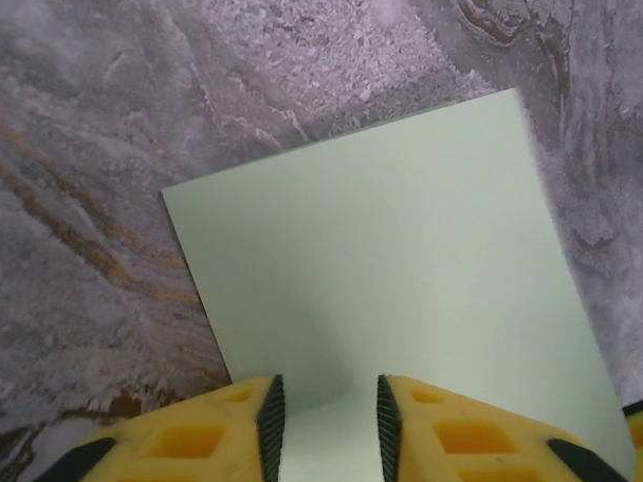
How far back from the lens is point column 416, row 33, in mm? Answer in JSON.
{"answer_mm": 118}
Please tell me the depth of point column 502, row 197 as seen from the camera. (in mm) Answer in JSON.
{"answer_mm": 139}
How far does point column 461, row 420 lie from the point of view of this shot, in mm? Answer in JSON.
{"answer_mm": 68}
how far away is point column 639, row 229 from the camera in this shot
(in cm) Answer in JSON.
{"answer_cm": 21.7}
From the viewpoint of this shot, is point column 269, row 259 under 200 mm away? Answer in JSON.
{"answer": true}
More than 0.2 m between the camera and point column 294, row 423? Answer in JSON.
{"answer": false}
